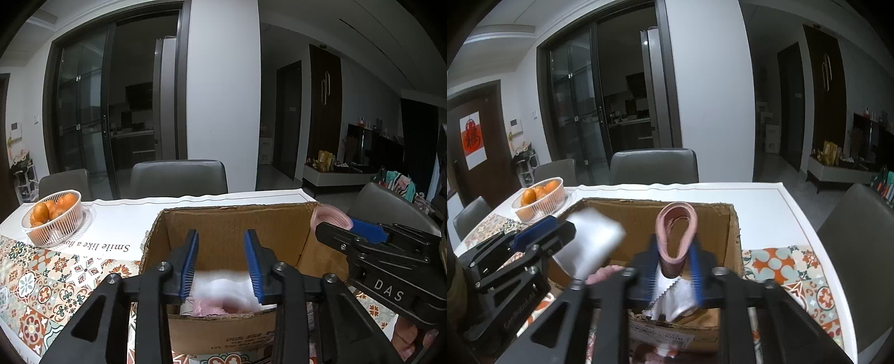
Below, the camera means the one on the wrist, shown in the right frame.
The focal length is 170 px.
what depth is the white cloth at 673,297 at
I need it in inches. 7.1 in
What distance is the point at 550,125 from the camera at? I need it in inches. 59.7 in
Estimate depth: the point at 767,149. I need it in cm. 295.6 cm
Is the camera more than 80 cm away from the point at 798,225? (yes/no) no
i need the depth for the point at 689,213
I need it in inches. 5.1 in
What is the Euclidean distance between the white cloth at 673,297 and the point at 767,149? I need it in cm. 347.7 cm
